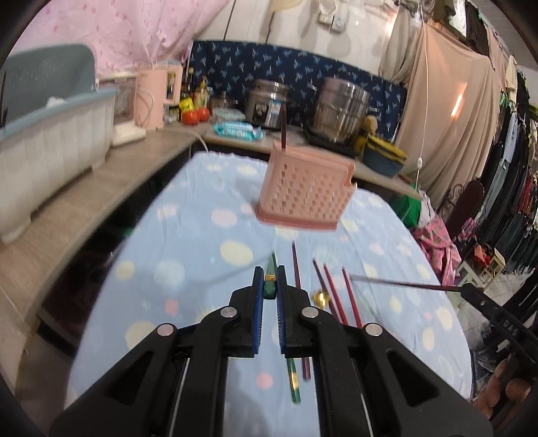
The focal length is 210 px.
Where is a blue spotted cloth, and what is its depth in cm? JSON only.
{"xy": [198, 243], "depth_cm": 31.6}
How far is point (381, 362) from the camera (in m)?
0.05
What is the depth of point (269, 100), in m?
0.90
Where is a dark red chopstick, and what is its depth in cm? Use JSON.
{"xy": [305, 363], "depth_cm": 20.0}
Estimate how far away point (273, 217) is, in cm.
40.1
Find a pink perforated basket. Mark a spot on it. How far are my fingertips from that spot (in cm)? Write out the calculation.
Where the fingertips would meet: at (269, 272), depth: about 13.1 cm
Pink perforated basket: at (307, 188), depth: about 37.0 cm
Ahead = object depth - fingertip depth = 37.0 - 13.1 = 23.9 cm
Right of the fingertips: about 6.9 cm
Down from the fingertips: about -8.8 cm
Straight-line distance = sqrt(ahead^2 + right^2 + down^2) = sqrt(23.9^2 + 6.9^2 + (-8.8)^2) = 26.4 cm
